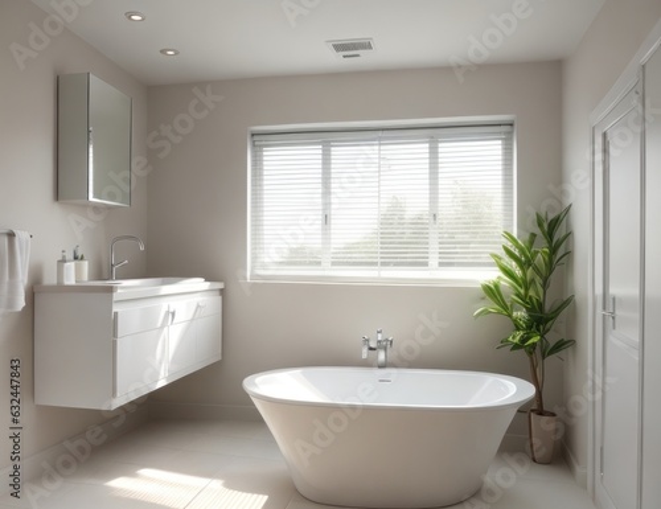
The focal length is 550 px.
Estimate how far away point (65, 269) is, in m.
2.980
